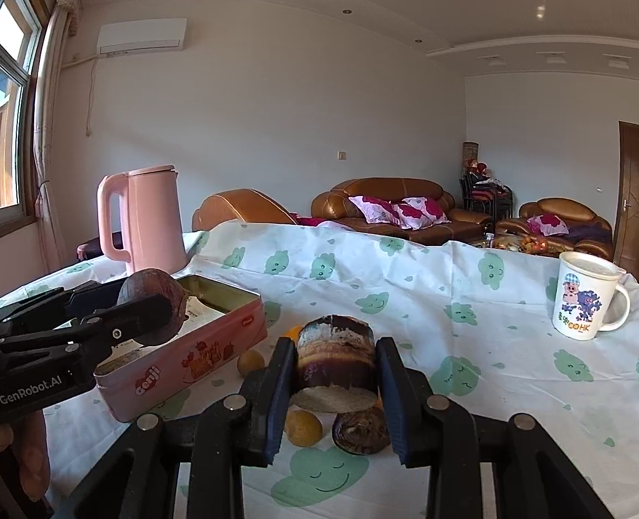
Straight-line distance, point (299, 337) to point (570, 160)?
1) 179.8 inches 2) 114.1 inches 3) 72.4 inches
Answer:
1
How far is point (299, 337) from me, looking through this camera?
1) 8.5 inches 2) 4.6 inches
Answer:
2
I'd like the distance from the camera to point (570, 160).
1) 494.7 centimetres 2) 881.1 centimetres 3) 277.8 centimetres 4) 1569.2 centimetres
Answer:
3
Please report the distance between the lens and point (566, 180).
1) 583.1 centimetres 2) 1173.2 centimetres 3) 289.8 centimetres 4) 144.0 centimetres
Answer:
3
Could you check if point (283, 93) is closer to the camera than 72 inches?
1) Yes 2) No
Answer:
2
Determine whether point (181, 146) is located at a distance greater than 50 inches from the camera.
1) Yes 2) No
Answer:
1
